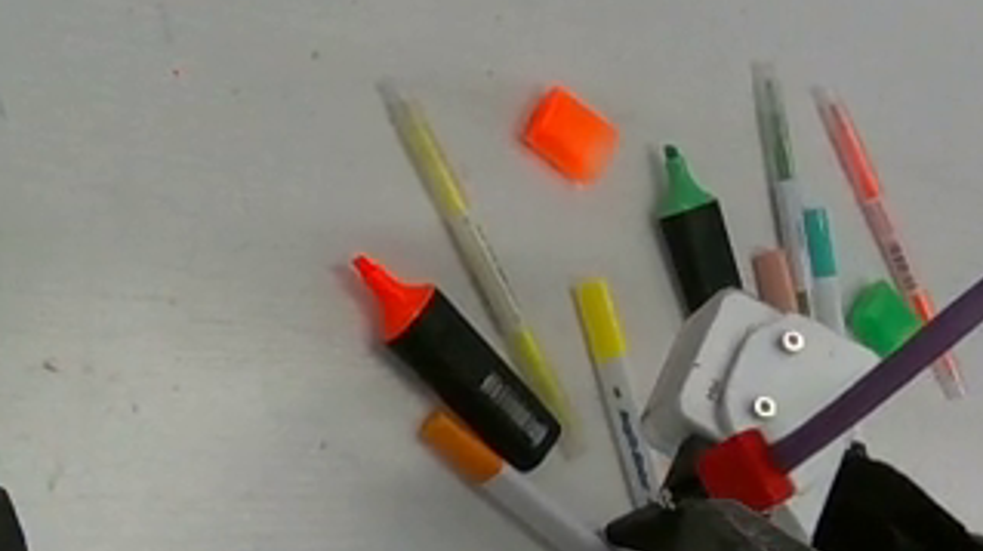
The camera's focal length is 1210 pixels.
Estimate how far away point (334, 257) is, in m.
0.422
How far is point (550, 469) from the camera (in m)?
0.454
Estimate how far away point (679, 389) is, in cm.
29.5
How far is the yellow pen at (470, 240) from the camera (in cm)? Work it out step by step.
Actual span: about 15.0 cm
Edge pixels: (392, 85), (573, 446)
Apparent span = sqrt((573 - 392)^2 + (446 - 85)^2) = 404 px
Depth = focal length * actual span / apparent span = 1210 * 15.0 / 404 = 44.9 cm
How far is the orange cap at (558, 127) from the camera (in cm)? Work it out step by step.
Actual span: about 3.5 cm
Edge pixels: (533, 108), (604, 163)
Apparent span = sqrt((604 - 533)^2 + (163 - 108)^2) = 90 px
Depth = focal length * actual span / apparent span = 1210 * 3.5 / 90 = 47.1 cm
